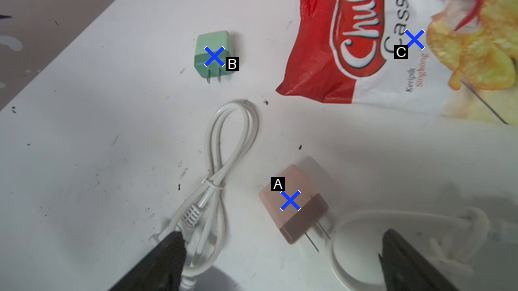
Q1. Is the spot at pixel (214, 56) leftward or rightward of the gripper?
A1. For the spot at pixel (214, 56), it's left.

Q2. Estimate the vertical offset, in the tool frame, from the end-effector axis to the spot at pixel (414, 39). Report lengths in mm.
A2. You need 52 mm up.

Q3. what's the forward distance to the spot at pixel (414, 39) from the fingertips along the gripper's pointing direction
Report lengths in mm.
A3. 153 mm ahead.

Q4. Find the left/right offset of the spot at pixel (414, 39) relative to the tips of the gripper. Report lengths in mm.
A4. 125 mm right, roughly.

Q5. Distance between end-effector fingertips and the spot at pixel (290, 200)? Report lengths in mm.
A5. approx 87 mm

